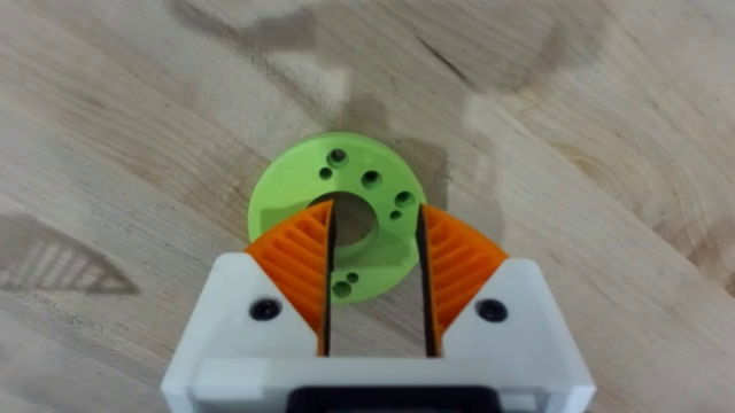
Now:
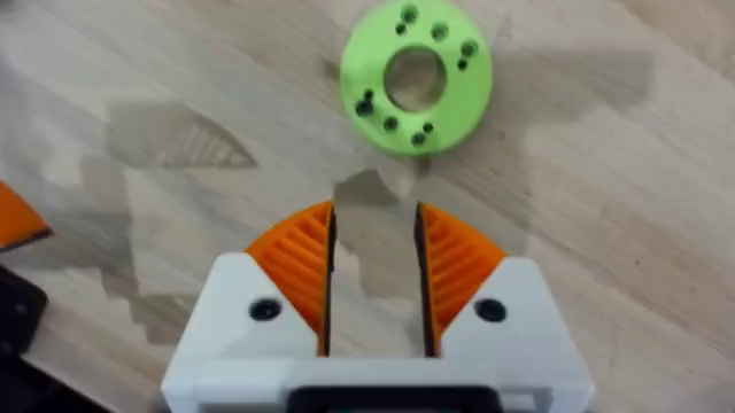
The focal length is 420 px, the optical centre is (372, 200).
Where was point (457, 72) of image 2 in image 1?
[388, 221]
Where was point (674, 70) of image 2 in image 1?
[607, 225]
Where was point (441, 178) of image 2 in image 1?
[361, 314]
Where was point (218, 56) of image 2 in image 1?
[86, 165]
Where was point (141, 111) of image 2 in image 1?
out of view
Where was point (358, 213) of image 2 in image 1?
hidden
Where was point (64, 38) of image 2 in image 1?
out of view
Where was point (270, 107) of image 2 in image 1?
[157, 229]
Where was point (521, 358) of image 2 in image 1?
on the gripper
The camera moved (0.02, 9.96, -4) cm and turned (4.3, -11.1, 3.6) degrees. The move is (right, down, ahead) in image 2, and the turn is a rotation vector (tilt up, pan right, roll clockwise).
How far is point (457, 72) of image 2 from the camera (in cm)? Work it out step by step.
In image 1: (388, 221)
Lens distortion: small
With the camera's turn undone = (388, 221) rotated by (-4.3, 11.1, -3.6) degrees = (474, 250)
Shift in y = 250 - 72 = 178 px
Pixels from centre = 250 - 200 = 50 px
Depth = (focal length × move down - pixels from centre × move ahead) / shift = (420 × 9.96 - 50 × (-4)) / 178 = (4183.2 - (-200)) / 178 = 4383.2 / 178 = 24.6 cm
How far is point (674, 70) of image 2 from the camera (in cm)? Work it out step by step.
In image 1: (607, 225)
Lens distortion: small
With the camera's turn undone = (607, 225) rotated by (-4.3, 11.1, -3.6) degrees = (733, 243)
Shift in y = 243 - 70 = 173 px
Pixels from centre = 243 - 200 = 43 px
Depth = (focal length × move down - pixels from centre × move ahead) / shift = (420 × 9.96 - 43 × (-4)) / 173 = (4183.2 - (-172)) / 173 = 4355.2 / 173 = 25.2 cm
